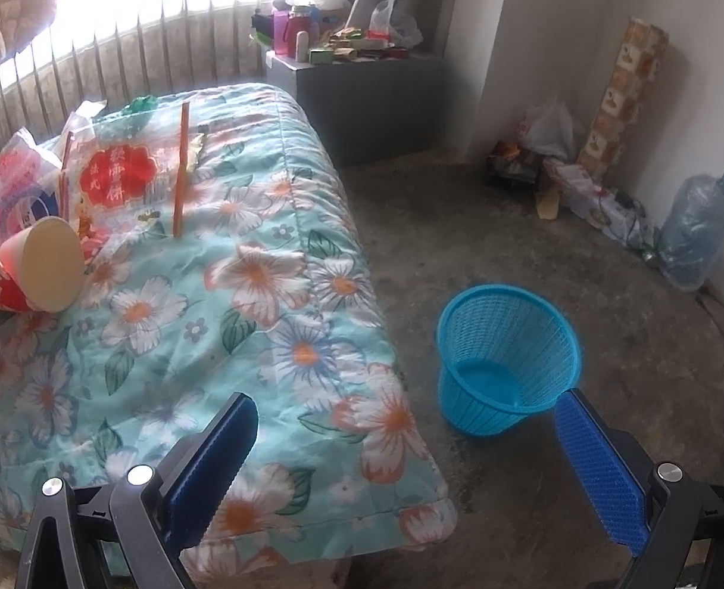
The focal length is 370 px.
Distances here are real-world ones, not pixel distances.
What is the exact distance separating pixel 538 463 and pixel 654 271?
2.985 feet

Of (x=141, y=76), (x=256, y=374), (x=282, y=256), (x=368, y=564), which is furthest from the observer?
(x=141, y=76)

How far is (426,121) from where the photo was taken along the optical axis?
1316 millimetres

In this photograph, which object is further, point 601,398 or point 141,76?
point 141,76

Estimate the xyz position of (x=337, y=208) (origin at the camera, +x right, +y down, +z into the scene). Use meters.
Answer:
(-0.024, -0.079, 0.334)

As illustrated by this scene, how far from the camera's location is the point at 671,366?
0.755 meters

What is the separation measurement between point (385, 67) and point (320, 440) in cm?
121.1

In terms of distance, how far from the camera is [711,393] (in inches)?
26.86

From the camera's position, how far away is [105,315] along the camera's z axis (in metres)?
0.232

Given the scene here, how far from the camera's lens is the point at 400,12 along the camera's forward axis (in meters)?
1.090

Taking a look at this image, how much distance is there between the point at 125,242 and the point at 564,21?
159.5 centimetres

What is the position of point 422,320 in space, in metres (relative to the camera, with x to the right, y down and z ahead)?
(0.143, 0.061, 0.861)

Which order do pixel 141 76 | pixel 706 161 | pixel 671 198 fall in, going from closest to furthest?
pixel 706 161 → pixel 671 198 → pixel 141 76

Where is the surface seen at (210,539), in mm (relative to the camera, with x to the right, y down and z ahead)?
(-86, 128, 152)

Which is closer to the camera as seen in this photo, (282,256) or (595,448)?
(595,448)

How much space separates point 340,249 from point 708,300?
57.76 inches

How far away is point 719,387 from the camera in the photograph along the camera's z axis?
27.20 inches

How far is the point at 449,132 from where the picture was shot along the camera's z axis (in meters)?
1.392

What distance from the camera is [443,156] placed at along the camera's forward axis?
139.7 centimetres

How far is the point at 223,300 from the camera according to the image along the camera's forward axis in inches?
9.65

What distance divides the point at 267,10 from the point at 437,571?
221.6cm

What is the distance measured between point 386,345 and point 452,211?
0.985 m
